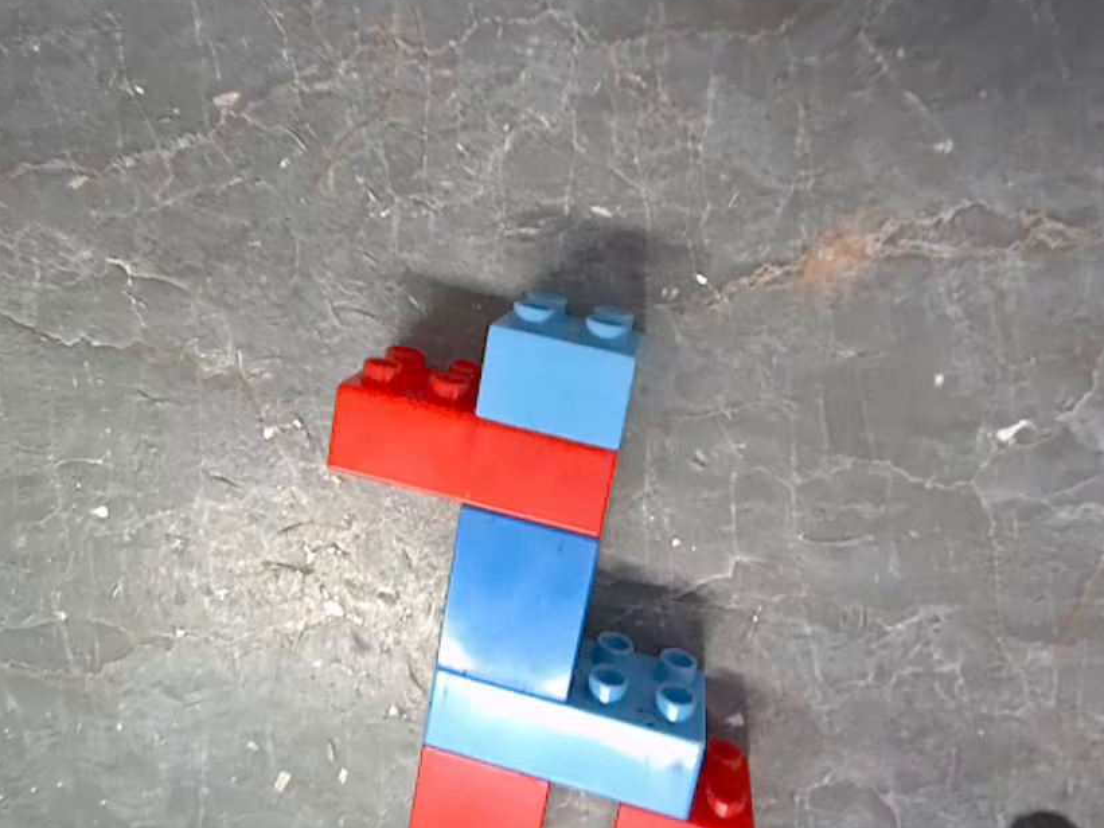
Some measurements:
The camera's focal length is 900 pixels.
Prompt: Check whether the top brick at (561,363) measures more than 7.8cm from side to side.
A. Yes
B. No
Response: B

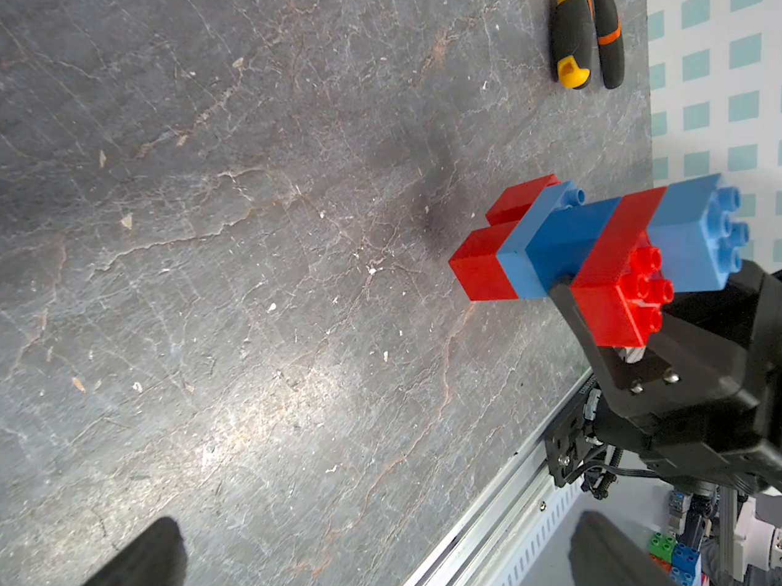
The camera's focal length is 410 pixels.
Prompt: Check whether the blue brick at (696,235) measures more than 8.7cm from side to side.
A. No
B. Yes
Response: A

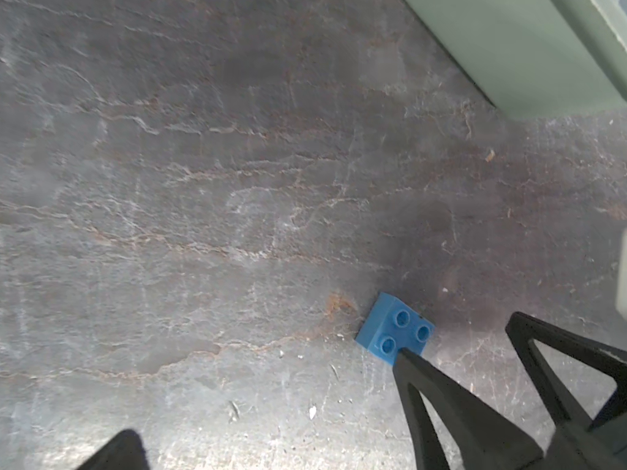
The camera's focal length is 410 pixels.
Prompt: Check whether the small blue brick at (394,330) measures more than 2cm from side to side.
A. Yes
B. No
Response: A

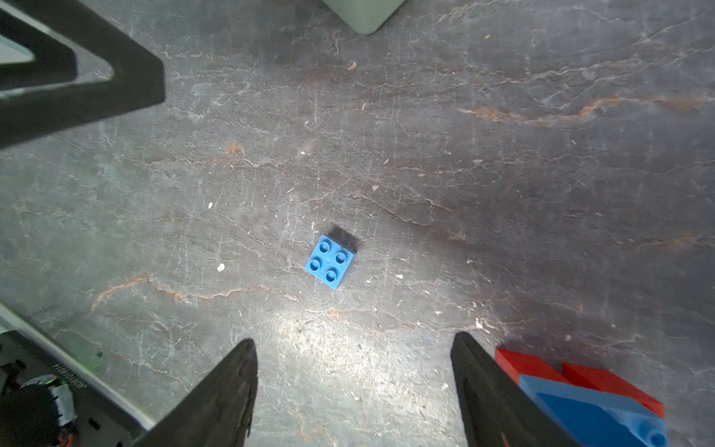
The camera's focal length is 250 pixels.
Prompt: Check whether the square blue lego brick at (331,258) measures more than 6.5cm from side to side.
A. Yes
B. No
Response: B

